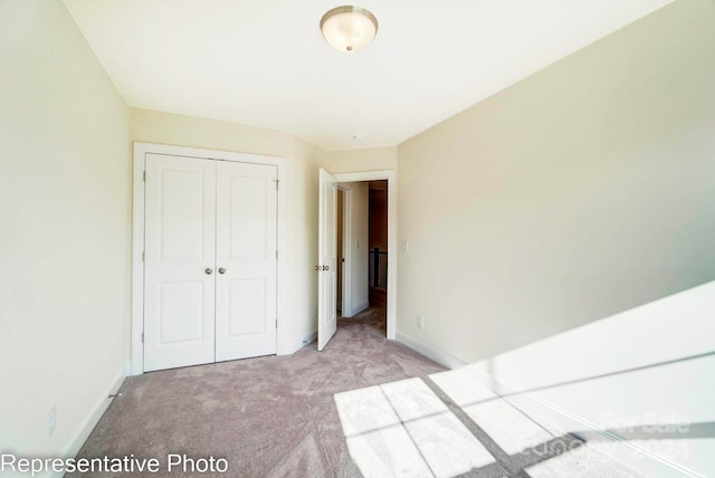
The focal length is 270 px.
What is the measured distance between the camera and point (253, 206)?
2904 millimetres

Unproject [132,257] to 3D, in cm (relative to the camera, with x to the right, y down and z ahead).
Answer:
(-209, 17, 250)

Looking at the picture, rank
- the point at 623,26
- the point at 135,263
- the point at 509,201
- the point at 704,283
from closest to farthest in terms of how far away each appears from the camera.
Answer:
the point at 704,283
the point at 623,26
the point at 509,201
the point at 135,263

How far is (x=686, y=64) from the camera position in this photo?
1335 mm

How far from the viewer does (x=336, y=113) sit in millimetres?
2547

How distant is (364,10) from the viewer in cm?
139

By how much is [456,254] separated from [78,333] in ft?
9.38

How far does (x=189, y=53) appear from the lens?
175 centimetres

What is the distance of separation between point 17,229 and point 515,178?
9.34 ft

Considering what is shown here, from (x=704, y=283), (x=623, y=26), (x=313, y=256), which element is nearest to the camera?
(x=704, y=283)

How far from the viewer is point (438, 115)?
2.62 metres

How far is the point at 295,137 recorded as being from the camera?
3090 millimetres

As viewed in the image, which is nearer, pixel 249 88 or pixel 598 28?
pixel 598 28

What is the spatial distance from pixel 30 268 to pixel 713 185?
3.16 m

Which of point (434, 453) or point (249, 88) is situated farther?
point (249, 88)

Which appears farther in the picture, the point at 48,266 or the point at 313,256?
the point at 313,256

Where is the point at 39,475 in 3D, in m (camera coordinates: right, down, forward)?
(-1.47, 1.09, 1.25)

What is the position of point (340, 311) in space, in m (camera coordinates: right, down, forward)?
(-0.30, 1.24, 4.64)

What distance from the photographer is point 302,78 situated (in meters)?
2.00

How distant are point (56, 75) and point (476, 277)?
305 centimetres

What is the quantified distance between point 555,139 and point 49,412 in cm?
332

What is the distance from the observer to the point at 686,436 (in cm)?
130

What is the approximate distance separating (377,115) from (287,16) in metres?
1.27
